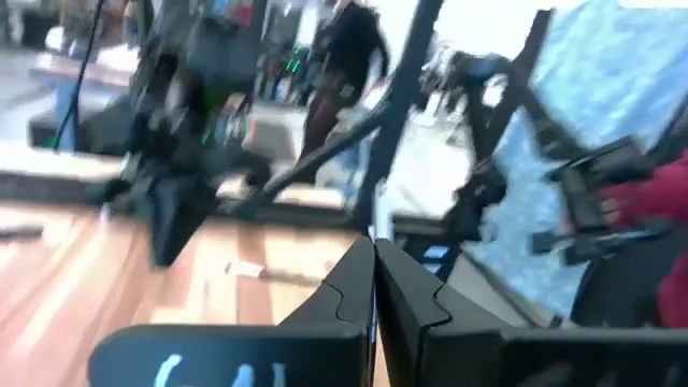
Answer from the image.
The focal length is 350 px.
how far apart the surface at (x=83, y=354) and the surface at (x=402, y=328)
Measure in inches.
around 14.5 inches
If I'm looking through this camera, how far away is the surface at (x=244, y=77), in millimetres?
around 333 millimetres
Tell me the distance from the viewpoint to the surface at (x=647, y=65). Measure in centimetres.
around 167.3 centimetres
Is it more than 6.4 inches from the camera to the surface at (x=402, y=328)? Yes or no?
no
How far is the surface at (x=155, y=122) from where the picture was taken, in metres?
around 0.299 metres
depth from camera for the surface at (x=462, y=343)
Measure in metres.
around 0.048 metres
